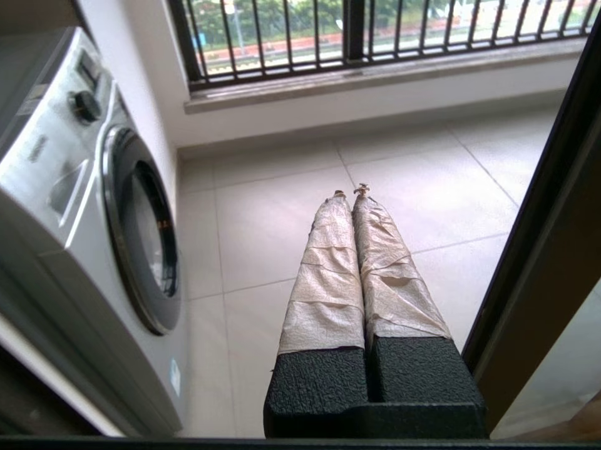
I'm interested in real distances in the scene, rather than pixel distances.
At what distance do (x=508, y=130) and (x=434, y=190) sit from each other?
638mm

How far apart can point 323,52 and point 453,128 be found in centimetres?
75.9

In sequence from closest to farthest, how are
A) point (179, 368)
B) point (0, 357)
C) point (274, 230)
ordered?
point (0, 357) → point (179, 368) → point (274, 230)

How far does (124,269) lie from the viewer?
766 mm

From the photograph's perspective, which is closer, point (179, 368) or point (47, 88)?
point (47, 88)

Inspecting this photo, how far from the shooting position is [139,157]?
1.006m

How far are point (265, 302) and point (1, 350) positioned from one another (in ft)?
3.299

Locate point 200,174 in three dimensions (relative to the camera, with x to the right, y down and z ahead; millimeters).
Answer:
(-458, -235, 1889)

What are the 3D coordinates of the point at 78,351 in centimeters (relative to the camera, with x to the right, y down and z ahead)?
(-39.2, 22.4, 72.9)

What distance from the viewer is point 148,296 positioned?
83.9cm

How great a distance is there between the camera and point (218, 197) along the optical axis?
71.02 inches

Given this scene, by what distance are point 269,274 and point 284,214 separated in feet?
1.049

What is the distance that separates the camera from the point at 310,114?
6.165 feet

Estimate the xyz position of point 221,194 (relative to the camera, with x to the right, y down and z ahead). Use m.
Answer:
(-0.346, -0.135, 1.815)

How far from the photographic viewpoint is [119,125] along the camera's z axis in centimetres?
95.7

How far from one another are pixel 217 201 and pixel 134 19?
0.750 meters

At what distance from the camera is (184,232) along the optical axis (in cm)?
166.7

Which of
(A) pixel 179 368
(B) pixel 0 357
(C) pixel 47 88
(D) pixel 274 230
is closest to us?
(B) pixel 0 357

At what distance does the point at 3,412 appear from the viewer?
406 millimetres

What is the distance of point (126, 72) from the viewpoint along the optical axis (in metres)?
1.338

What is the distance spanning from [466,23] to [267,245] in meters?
1.435

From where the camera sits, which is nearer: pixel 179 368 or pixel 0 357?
pixel 0 357
